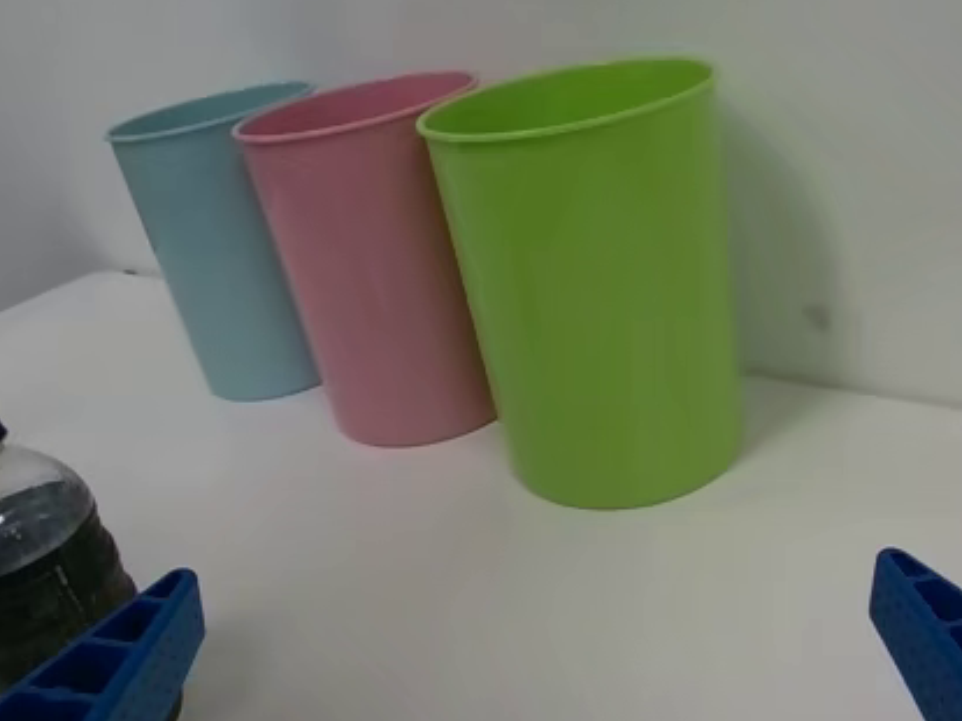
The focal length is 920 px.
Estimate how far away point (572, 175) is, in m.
0.432
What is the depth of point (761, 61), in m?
0.526
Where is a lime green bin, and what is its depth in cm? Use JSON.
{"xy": [593, 245], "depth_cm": 44.9}
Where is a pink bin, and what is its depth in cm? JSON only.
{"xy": [356, 219], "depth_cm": 54.9}
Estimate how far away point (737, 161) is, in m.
0.563
